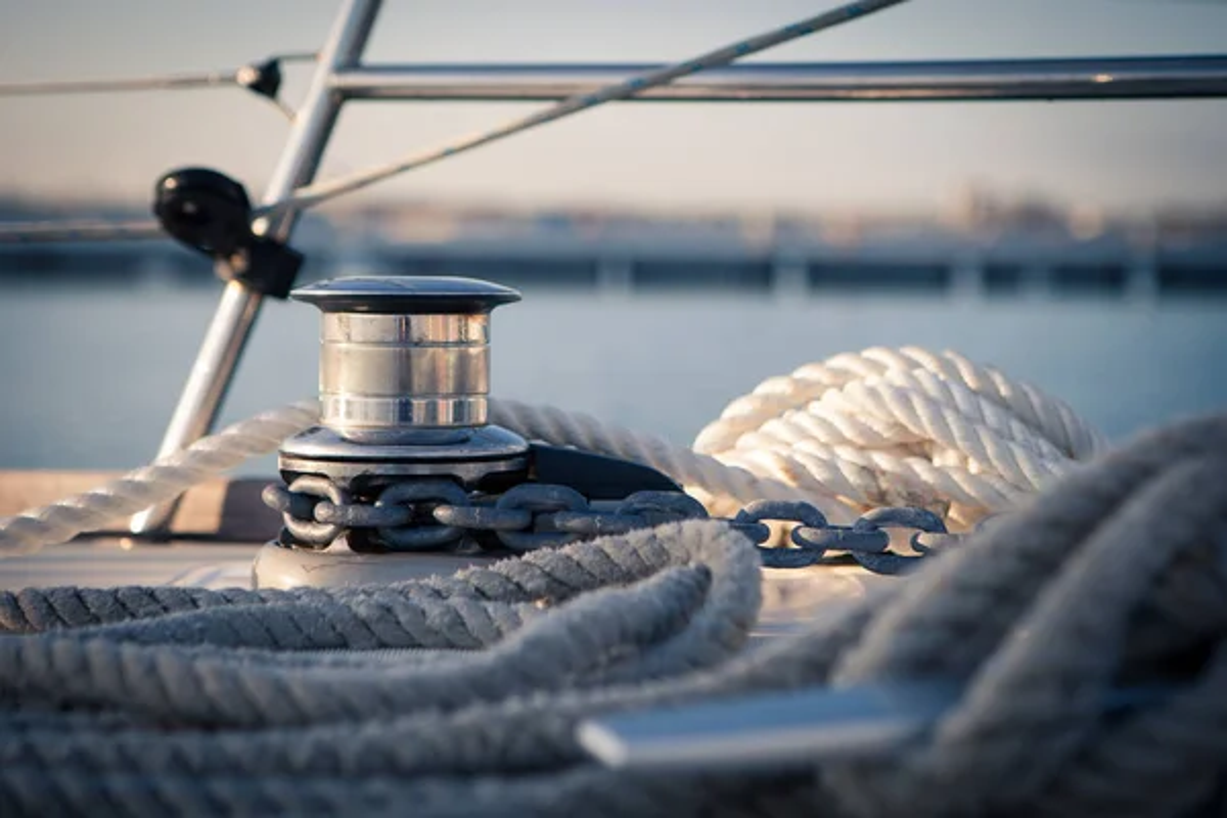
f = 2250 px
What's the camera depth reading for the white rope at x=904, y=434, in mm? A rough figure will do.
1038 millimetres
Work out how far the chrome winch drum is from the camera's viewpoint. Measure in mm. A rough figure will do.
924 millimetres
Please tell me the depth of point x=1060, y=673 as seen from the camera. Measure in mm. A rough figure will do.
579 millimetres
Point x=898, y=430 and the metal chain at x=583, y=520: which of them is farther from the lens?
Point x=898, y=430
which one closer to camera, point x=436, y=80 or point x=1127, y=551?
Point x=1127, y=551
